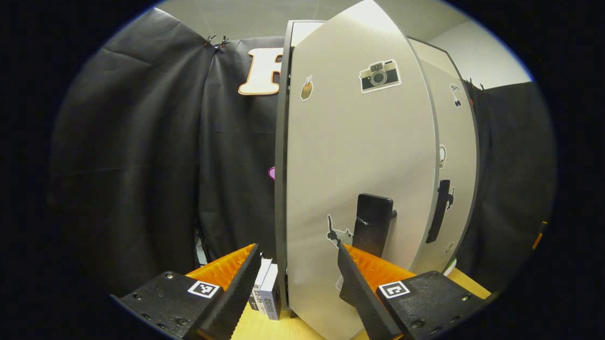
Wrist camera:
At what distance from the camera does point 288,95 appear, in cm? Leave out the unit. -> 30.3
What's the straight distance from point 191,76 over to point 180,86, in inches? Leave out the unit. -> 3.6
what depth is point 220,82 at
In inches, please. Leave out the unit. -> 24.2
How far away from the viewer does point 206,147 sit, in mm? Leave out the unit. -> 608
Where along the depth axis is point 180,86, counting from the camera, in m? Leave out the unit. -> 0.455
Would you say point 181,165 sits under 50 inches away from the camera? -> yes
